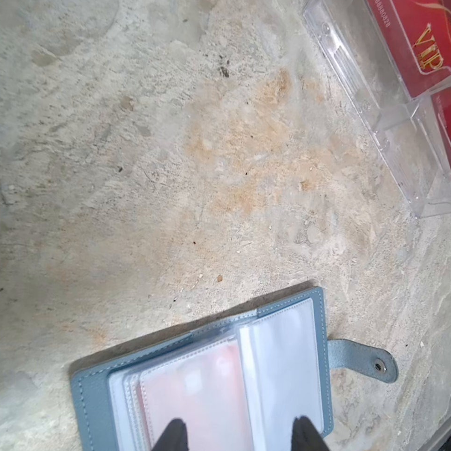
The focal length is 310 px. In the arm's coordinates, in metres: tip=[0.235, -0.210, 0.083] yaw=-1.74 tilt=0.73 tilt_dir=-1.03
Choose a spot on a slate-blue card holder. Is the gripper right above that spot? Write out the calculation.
Slate-blue card holder: at (92, 403)
Spot straight below the gripper: (159, 371)
Error right in the picture ≈ -0.027 m
Error up in the picture ≈ -0.010 m
Picture right, in the arm's axes = (cos(yaw), sin(yaw)) = (cos(-1.74), sin(-1.74)) = (-0.168, -0.986)
Picture up, in the arm's axes = (-sin(yaw), cos(yaw)) = (0.986, -0.168)
Move = error right × picture right + error up × picture up = -0.027 × (-0.168, -0.986) + (-0.010) × (0.986, -0.168) = (-0.005, 0.028) m
Target = tip + move = (0.235, -0.210) + (-0.005, 0.028) = (0.230, -0.182) m
Distance to move = √((-0.005)² + 0.028²) = 0.028 m
Lined up (within 0.02 m)? 0.028 ≥ 0.02, so no
